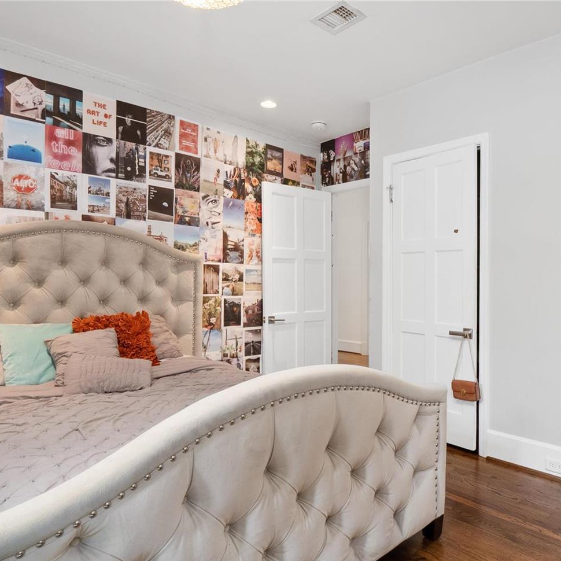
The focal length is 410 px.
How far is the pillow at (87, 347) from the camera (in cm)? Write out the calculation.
Endpoints: (50, 357), (117, 341)
Actual size ~ 38.4 cm
Size in the image = sqrt((117 - 50)**2 + (357 - 341)**2) = 69 px
Depth = focal length * actual size / size in the image = 410 * 38.4 / 69 = 228.2 cm
